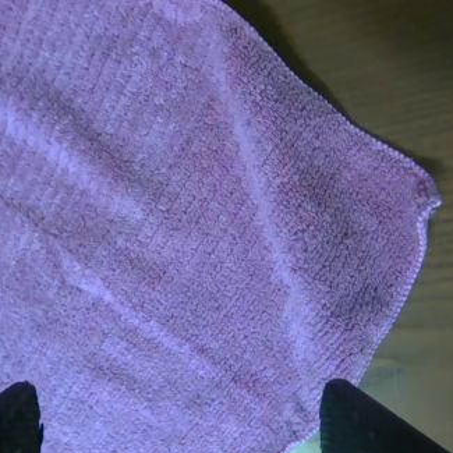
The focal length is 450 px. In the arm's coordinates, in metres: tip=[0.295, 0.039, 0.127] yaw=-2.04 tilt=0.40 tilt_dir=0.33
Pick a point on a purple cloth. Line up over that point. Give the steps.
Purple cloth: pixel (124, 232)
Spot straight below the gripper: (257, 278)
Gap right in the picture: about -0.071 m
Gap up in the picture: about 0.021 m
Picture right, in the arm's axes = (cos(yaw), sin(yaw)) = (cos(-2.04), sin(-2.04)) = (-0.452, -0.892)
Picture up, in the arm's axes = (-sin(yaw), cos(yaw)) = (0.892, -0.452)
Move = gap right * picture right + gap up * picture up = -0.071 * (-0.452, -0.892) + 0.021 * (0.892, -0.452) = (0.051, 0.054) m
Goal = tip + move = (0.295, 0.039) + (0.051, 0.054) = (0.346, 0.093) m
Length of the move = sqrt(0.051^2 + 0.054^2) = 0.074 m
Lined up to begin with (within 0.02 m)? 0.074 >= 0.02, so no
